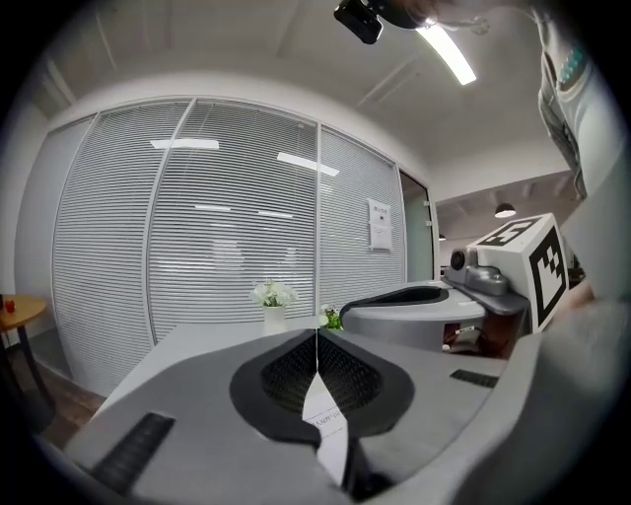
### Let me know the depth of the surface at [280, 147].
1019 mm

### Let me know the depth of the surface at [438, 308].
76 mm

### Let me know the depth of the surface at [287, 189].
1025 mm

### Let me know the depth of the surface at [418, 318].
74 mm

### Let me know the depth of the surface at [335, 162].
1257 mm

